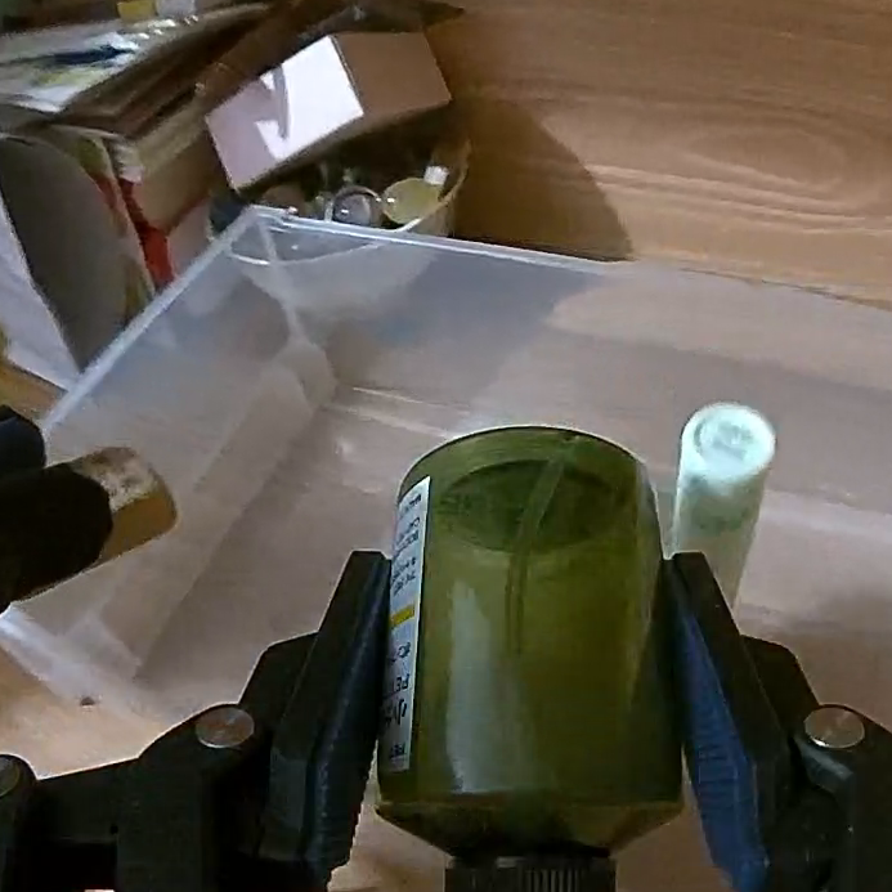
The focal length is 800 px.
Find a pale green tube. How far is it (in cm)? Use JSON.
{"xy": [724, 482], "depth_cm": 12.2}
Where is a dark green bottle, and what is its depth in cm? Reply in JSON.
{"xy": [530, 623], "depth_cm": 9.1}
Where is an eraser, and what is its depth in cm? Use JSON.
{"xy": [125, 494], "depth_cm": 12.2}
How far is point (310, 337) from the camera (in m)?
0.290
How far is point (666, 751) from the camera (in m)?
0.088
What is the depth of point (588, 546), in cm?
9.9
